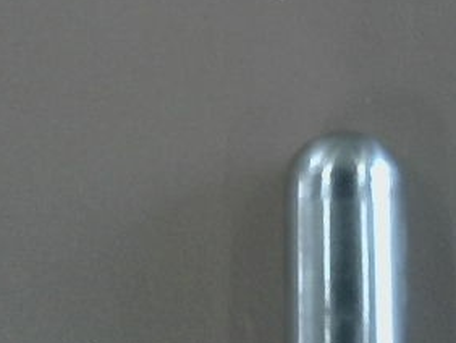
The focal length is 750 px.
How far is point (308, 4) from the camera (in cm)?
16.6
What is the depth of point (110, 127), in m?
0.166
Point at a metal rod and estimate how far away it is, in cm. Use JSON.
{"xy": [346, 227], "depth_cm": 14.6}
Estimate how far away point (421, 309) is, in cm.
16.1
